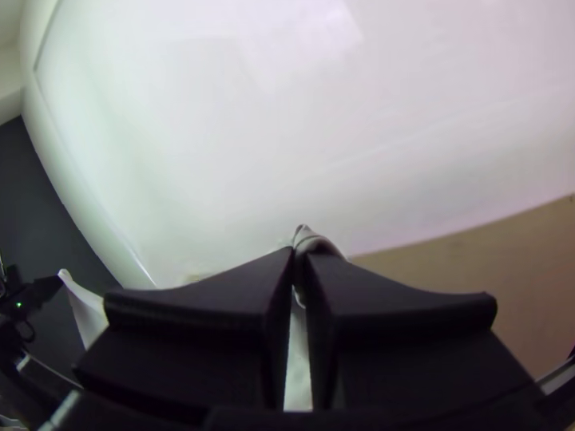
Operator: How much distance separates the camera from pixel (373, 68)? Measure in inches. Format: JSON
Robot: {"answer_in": 16.3}
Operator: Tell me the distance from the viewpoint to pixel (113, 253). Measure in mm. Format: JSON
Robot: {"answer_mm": 1320}
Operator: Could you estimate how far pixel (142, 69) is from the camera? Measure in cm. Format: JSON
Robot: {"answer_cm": 57.7}
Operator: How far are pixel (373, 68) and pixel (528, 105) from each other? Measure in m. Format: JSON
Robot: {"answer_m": 0.317}
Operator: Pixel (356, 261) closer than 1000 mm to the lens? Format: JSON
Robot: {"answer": true}
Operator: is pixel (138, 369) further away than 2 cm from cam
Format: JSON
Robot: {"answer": true}
